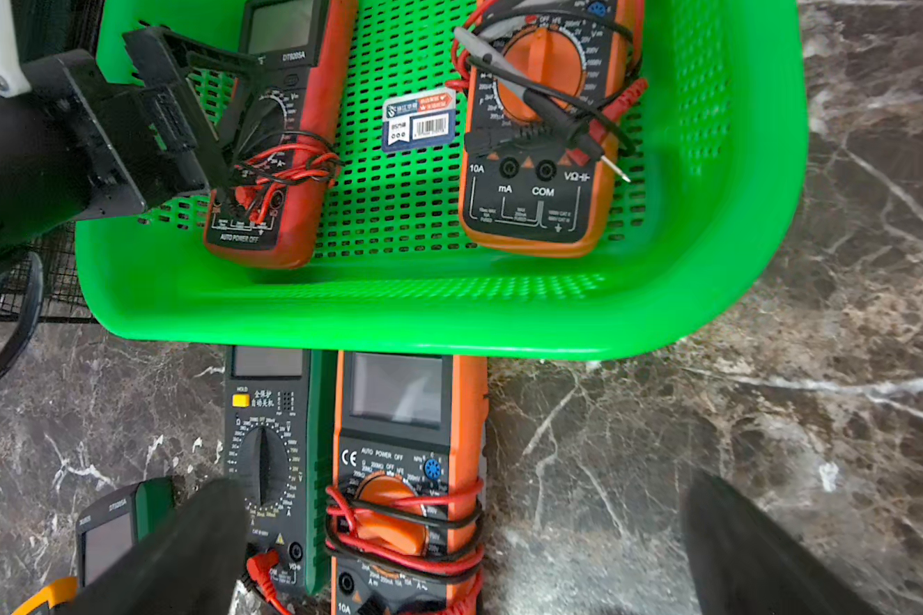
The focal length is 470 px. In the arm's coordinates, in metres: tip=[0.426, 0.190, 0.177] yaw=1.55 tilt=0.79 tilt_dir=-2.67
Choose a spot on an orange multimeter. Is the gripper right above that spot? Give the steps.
Orange multimeter: at (279, 120)
Spot straight below the gripper: (603, 413)
Offset right in the picture ≈ -0.185 m
Offset up in the picture ≈ 0.164 m
Picture right, in the arm's axes = (cos(yaw), sin(yaw)) = (cos(1.55), sin(1.55)) = (0.021, 1.000)
Picture up, in the arm's axes = (-sin(yaw), cos(yaw)) = (-1.000, 0.021)
Move = offset right × picture right + offset up × picture up = -0.185 × (0.021, 1.000) + 0.164 × (-1.000, 0.021) = (-0.168, -0.182) m
Target = tip + move = (0.426, 0.190) + (-0.168, -0.182) = (0.258, 0.008) m
Distance to move = √((-0.168)² + (-0.182)²) = 0.248 m
Lined up (within 0.02 m)? 0.248 ≥ 0.02, so no
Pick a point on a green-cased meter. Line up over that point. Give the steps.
Green-cased meter: at (279, 384)
Spot straight below the gripper: (603, 413)
Offset right in the picture ≈ -0.195 m
Offset up in the picture ≈ 0.009 m
Picture right, in the arm's axes = (cos(yaw), sin(yaw)) = (cos(1.55), sin(1.55)) = (0.021, 1.000)
Picture up, in the arm's axes = (-sin(yaw), cos(yaw)) = (-1.000, 0.021)
Move = offset right × picture right + offset up × picture up = -0.195 × (0.021, 1.000) + 0.009 × (-1.000, 0.021) = (-0.013, -0.195) m
Target = tip + move = (0.426, 0.190) + (-0.013, -0.195) = (0.413, -0.005) m
Distance to move = √((-0.013)² + (-0.195)²) = 0.195 m
Lined up before moving (within 0.02 m)? 0.195 ≥ 0.02, so no
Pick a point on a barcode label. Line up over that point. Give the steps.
Barcode label: at (432, 125)
Spot straight below the gripper: (603, 413)
Offset right in the picture ≈ -0.093 m
Offset up in the picture ≈ 0.159 m
Picture right, in the arm's axes = (cos(yaw), sin(yaw)) = (cos(1.55), sin(1.55)) = (0.021, 1.000)
Picture up, in the arm's axes = (-sin(yaw), cos(yaw)) = (-1.000, 0.021)
Move = offset right × picture right + offset up × picture up = -0.093 × (0.021, 1.000) + 0.159 × (-1.000, 0.021) = (-0.161, -0.090) m
Target = tip + move = (0.426, 0.190) + (-0.161, -0.090) = (0.265, 0.100) m
Distance to move = √((-0.161)² + (-0.090)²) = 0.184 m
Lined up before moving (within 0.02 m)? 0.184 ≥ 0.02, so no
